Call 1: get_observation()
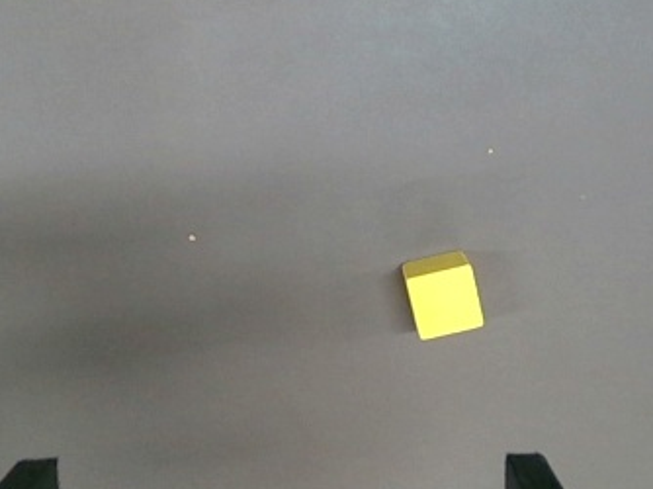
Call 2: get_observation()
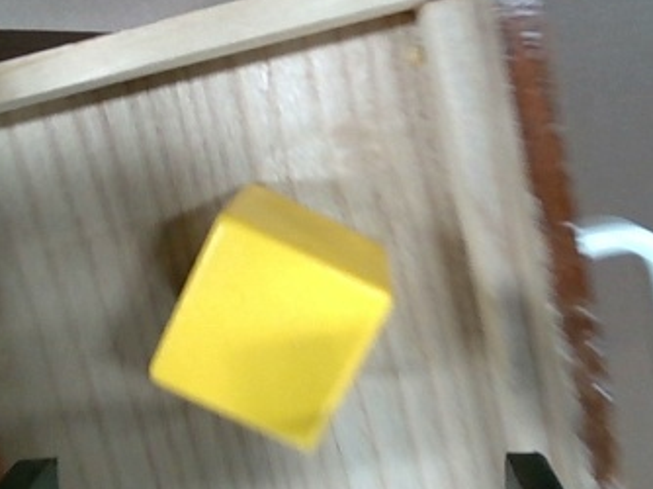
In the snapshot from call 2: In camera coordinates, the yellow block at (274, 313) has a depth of 18 centimeters.
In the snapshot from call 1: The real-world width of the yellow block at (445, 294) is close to 5 centimeters.
